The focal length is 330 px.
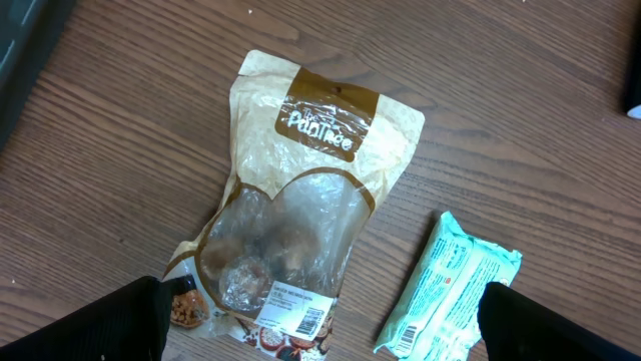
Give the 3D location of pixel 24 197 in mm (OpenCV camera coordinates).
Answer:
(-236, 13, 255)

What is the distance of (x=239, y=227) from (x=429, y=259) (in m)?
0.149

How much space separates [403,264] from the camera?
11.02 inches

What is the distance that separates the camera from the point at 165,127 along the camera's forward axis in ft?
0.863

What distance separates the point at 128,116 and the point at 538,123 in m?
0.350

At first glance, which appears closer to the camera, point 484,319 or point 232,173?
point 484,319

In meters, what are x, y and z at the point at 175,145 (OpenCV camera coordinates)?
(-0.119, -0.029, 0.264)

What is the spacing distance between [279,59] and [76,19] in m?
0.164

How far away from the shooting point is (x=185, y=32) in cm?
26.3

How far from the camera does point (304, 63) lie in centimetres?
27.1

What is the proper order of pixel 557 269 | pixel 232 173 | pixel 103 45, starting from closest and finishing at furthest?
pixel 232 173 → pixel 103 45 → pixel 557 269

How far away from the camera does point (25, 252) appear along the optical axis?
256mm

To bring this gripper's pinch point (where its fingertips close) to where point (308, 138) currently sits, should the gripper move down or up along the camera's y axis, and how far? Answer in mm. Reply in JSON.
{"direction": "up", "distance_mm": 66}

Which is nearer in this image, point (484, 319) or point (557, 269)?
point (484, 319)

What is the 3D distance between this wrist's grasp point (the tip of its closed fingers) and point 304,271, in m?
0.149

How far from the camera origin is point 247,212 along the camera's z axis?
23.5cm

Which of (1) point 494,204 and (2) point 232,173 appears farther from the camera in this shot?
(1) point 494,204

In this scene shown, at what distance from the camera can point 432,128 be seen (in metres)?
0.280

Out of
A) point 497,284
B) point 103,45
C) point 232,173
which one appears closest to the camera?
point 497,284

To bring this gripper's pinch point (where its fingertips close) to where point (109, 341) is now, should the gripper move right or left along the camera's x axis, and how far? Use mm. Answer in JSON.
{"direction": "left", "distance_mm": 47}

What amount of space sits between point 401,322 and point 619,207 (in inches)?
9.06

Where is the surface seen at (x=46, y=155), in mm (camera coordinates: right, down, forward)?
(-219, -20, 256)

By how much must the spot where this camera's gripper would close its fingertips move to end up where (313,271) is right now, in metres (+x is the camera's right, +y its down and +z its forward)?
(-0.005, 0.034, 0.148)

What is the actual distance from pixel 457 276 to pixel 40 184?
1.112ft

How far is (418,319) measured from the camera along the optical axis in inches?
10.22

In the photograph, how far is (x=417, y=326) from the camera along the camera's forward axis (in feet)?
0.856

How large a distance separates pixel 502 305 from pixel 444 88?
23.4 cm
